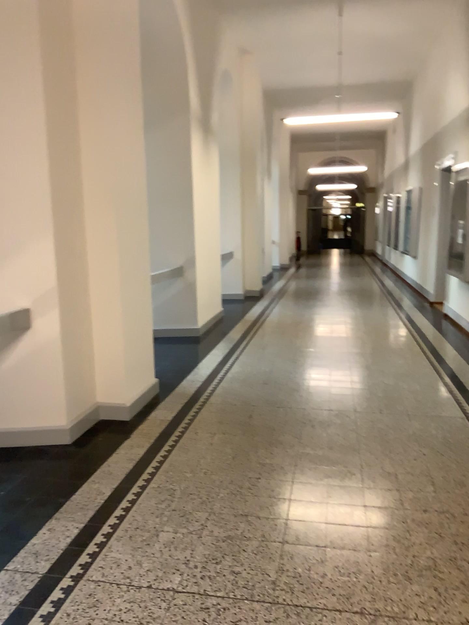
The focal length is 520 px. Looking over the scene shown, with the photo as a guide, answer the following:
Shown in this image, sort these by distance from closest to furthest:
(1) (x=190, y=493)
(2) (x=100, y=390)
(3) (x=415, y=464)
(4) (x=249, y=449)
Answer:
(1) (x=190, y=493) → (3) (x=415, y=464) → (4) (x=249, y=449) → (2) (x=100, y=390)

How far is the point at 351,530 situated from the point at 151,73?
4305 millimetres

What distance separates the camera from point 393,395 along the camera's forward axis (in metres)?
4.47

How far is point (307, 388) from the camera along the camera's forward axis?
4.68 m

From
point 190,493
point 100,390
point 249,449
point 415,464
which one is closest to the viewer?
point 190,493

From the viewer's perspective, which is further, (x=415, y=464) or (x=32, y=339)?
(x=32, y=339)

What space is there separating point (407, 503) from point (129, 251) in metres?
2.67

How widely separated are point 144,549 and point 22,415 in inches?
63.2

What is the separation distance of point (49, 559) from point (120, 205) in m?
2.46

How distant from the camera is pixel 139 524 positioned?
263 centimetres

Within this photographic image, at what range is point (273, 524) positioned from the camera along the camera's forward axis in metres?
2.61

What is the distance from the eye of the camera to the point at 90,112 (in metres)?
3.65

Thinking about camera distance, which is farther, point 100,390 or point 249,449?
point 100,390

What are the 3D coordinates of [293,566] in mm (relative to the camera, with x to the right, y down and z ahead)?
(254, 1126, 2299)

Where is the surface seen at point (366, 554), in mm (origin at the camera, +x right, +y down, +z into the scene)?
(596, 1109, 2377)

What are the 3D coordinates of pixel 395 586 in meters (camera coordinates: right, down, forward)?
(0.67, 1.15, 2.18)

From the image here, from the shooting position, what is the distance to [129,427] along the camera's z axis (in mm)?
3924

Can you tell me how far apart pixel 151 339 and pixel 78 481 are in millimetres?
1769

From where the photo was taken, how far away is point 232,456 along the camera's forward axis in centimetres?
338

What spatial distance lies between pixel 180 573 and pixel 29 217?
2352mm

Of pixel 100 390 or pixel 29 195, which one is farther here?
pixel 100 390

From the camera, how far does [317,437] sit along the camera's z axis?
12.0ft

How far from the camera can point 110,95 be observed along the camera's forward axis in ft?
12.2
